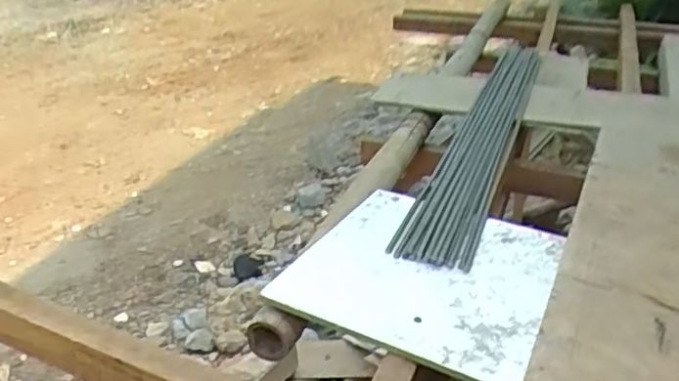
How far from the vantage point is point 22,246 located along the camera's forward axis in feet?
7.361

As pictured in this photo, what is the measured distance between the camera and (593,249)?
0.739 m

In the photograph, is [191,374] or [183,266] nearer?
[191,374]

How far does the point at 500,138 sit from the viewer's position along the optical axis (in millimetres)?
1090

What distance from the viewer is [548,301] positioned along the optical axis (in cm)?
67.2

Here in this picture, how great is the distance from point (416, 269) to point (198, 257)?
6.114 feet

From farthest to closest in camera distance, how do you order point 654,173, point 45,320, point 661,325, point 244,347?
point 244,347 > point 654,173 > point 45,320 > point 661,325

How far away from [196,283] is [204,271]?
7.9cm

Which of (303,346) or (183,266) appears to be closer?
(303,346)

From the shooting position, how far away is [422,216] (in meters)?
0.841

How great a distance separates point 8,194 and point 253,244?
93.5cm

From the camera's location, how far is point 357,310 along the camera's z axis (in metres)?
0.679

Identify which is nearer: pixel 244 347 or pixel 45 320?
pixel 45 320

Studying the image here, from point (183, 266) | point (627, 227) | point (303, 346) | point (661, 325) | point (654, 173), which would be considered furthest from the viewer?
point (183, 266)

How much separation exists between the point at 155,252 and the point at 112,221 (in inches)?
11.19

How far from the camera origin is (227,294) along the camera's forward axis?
233.3cm

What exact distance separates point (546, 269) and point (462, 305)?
5.06 inches

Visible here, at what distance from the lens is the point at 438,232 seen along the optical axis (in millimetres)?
808

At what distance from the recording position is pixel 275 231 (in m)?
2.730

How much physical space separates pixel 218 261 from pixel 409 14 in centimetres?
121.7

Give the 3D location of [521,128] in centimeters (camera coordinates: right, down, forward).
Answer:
(32.6, -11.1, 116.2)

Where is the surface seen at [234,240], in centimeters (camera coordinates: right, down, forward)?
(-43.4, 20.8, 268.0)

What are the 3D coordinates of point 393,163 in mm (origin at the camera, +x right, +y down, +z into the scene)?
(88, -44, 1057)
